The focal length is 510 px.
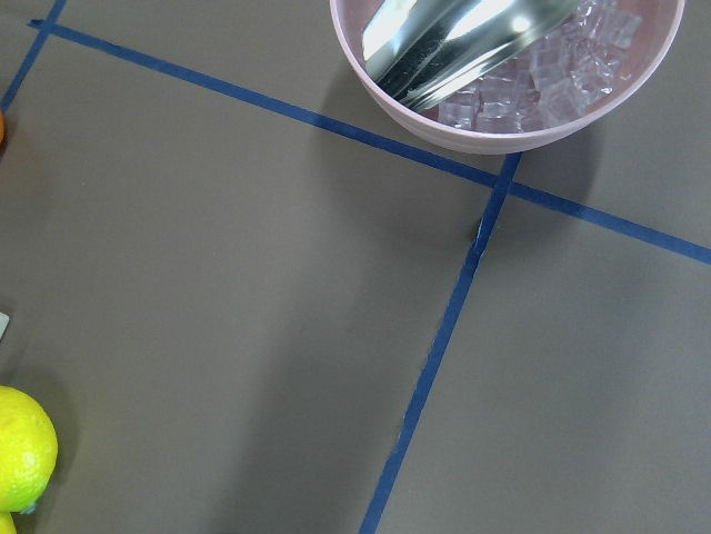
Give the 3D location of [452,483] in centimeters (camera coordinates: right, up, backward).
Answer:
(6.5, -14.6, -34.4)

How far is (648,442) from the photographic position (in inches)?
13.24

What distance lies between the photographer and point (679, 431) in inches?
13.22

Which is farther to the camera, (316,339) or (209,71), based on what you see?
(209,71)

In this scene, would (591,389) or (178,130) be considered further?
(178,130)

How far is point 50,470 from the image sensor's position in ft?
1.163

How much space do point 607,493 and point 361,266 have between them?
0.727 feet

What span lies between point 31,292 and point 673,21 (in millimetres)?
467

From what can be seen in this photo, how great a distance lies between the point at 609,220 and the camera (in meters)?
0.363

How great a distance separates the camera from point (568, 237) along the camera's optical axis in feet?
1.194

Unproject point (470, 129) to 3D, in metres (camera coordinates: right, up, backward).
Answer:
(0.075, 0.088, -0.334)

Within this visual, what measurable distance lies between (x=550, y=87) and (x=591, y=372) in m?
0.190

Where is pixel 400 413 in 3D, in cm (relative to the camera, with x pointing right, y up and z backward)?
(3.1, -10.2, -35.5)

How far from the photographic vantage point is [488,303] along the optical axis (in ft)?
1.186

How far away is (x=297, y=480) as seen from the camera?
0.354 meters

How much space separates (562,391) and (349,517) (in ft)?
0.551

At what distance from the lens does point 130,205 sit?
1.315 ft

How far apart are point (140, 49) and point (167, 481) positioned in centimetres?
34.0

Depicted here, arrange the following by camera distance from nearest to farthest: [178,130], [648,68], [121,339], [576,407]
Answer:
[648,68] < [576,407] < [121,339] < [178,130]

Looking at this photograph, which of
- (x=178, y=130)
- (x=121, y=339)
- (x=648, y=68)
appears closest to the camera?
(x=648, y=68)

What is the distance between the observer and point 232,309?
0.379 metres

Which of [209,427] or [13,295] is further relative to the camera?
[13,295]

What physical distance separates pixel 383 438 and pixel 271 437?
79 mm
